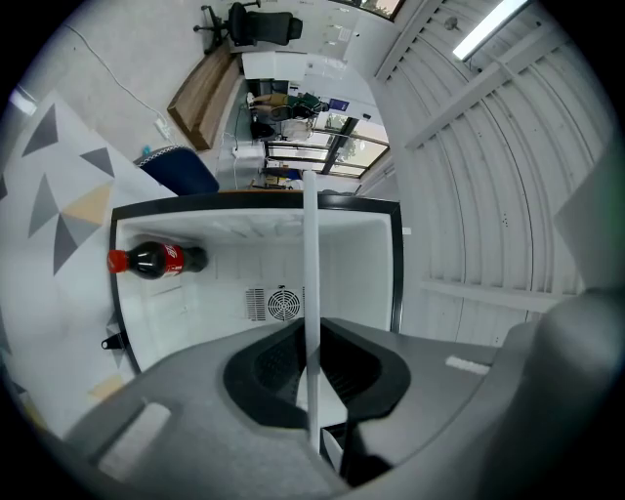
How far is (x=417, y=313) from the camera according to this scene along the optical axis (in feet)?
5.512

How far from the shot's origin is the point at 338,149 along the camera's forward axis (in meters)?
4.418

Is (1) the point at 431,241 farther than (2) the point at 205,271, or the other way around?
(1) the point at 431,241

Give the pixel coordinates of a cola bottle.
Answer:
(157, 260)

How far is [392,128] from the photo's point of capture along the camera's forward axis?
1.812m

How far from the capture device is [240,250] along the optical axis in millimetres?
353

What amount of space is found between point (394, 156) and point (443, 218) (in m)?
1.184

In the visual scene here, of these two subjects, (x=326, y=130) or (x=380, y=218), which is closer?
(x=380, y=218)

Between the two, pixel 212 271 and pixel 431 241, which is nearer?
pixel 212 271

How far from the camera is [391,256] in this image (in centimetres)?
19.7

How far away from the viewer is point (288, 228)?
24.7 centimetres

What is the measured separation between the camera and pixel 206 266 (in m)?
0.332

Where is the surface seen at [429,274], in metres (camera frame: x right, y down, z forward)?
(1.541, 0.364, 1.615)

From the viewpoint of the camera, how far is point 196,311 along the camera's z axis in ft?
1.046

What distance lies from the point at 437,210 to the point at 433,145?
0.889m

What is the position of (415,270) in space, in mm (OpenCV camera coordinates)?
(1403, 308, 1738)

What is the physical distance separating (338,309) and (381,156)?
19.156ft

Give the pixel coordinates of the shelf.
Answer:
[309,255]

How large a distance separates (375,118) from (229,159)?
3529mm
